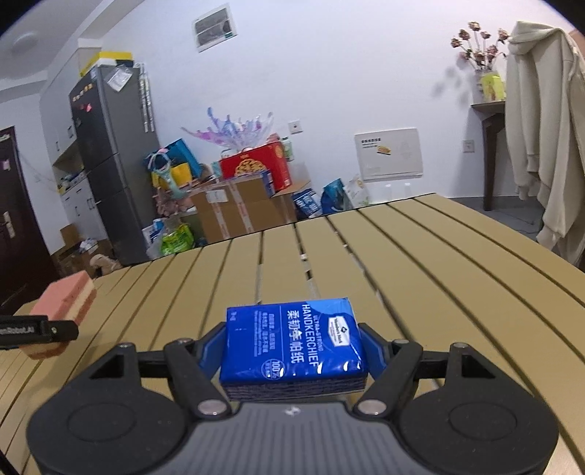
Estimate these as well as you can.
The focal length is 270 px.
the spot at pixel 94,118 distance from viewpoint (meters): 1.5
the spot at pixel 90,137 distance from viewpoint (meters): 1.6
the spot at pixel 359,350 distance from viewpoint (meters): 0.1
the spot at pixel 393,136 distance from viewpoint (meters): 1.6
